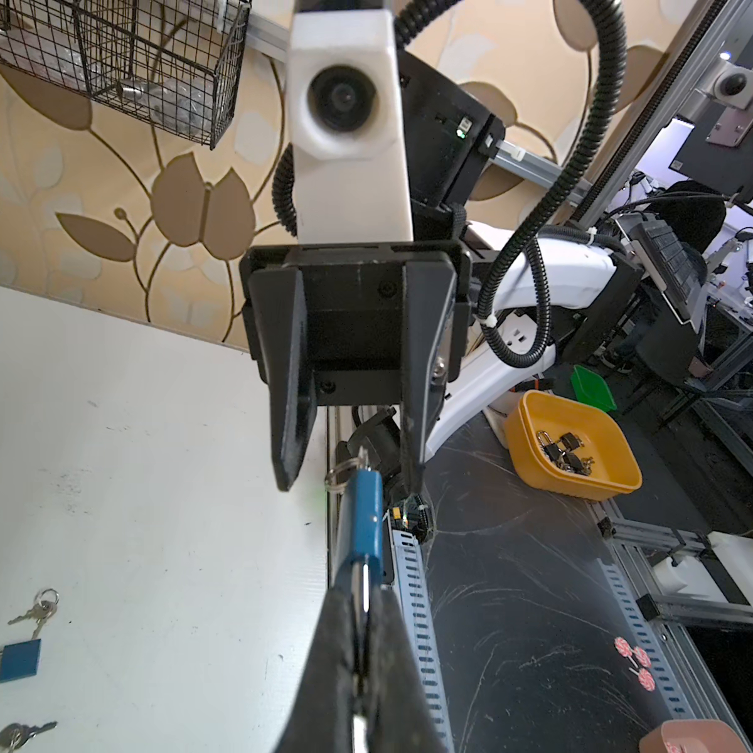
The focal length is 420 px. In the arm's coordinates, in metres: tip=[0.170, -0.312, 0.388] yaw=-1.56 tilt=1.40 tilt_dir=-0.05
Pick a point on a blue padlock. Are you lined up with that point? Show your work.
Blue padlock: pixel (365, 515)
Where the gripper would land, going straight down: below the image
Gap right in the image ≈ -0.002 m
Gap up in the image ≈ 0.019 m
Image right, in the arm's axes = (cos(yaw), sin(yaw)) = (cos(-1.56), sin(-1.56)) = (0.011, -1.000)
Image up, in the arm's axes = (-sin(yaw), cos(yaw)) = (1.000, 0.011)
Move = gap right * image right + gap up * image up = -0.002 * (0.011, -1.000) + 0.019 * (1.000, 0.011) = (0.019, 0.002) m
Target = tip + move = (0.170, -0.312) + (0.019, 0.002) = (0.189, -0.310) m
Distance to move = sqrt(0.019^2 + 0.002^2) = 0.019 m
Lined up (within 0.02 m)? 0.019 < 0.02, so yes
